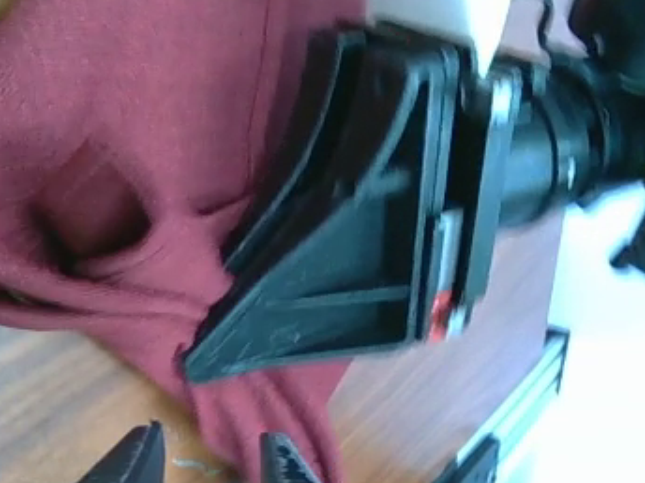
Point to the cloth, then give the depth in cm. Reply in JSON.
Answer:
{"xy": [147, 117], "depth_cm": 22.2}

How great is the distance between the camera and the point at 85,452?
0.229 metres

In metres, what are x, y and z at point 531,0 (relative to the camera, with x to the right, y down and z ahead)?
(0.132, -0.153, 0.502)

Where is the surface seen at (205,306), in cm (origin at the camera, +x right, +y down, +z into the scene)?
(-3.9, 2.2, 24.1)

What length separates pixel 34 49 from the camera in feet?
0.596

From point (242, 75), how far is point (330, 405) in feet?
0.602

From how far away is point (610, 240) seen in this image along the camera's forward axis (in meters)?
0.731

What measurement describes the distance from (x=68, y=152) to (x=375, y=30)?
10.6cm

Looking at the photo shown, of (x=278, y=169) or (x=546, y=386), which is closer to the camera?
(x=278, y=169)

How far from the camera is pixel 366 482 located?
428mm

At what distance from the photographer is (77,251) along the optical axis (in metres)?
0.204

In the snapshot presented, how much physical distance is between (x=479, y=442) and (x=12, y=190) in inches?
19.82

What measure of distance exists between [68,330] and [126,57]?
0.079 m

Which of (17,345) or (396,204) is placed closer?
(17,345)

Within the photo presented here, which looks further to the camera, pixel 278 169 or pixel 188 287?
pixel 278 169

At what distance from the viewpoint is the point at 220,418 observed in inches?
10.85

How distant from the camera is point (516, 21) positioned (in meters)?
0.488

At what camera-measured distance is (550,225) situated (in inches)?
25.77
